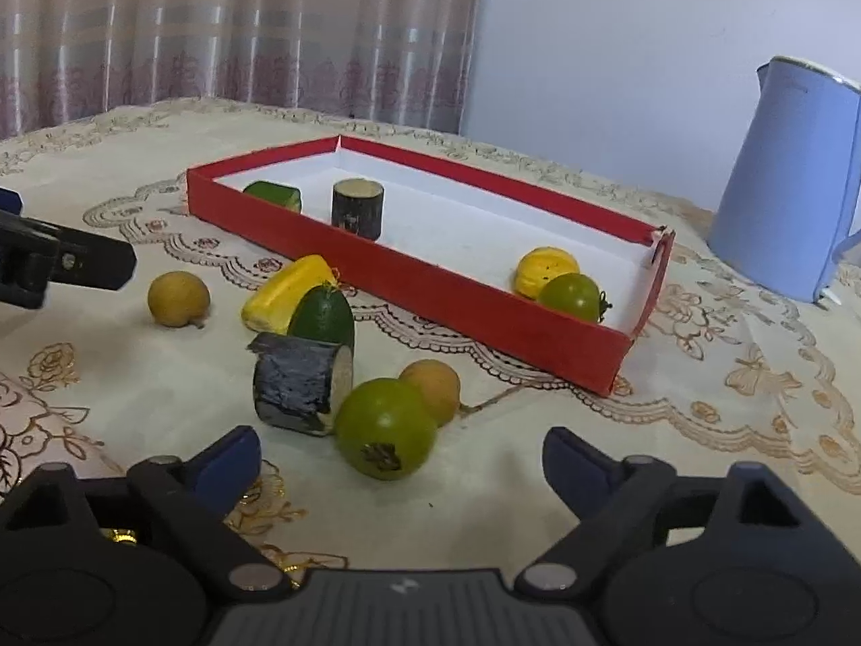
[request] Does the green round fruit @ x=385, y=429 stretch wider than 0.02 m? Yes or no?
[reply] yes
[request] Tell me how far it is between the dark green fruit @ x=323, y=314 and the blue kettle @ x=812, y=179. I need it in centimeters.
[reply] As the crow flies, the dark green fruit @ x=323, y=314 to the blue kettle @ x=812, y=179 is 45.9 cm.
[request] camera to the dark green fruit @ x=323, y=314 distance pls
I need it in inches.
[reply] The distance between the lens and the dark green fruit @ x=323, y=314 is 8.1 in.
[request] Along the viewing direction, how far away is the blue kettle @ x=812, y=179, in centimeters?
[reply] From the lens, the blue kettle @ x=812, y=179 is about 34.5 cm away.
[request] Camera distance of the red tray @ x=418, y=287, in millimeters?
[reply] The red tray @ x=418, y=287 appears at a camera distance of 261 mm.
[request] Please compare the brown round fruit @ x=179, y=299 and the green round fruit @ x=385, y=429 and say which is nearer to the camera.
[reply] Of the green round fruit @ x=385, y=429 and the brown round fruit @ x=179, y=299, the one nearer the lens is the green round fruit.
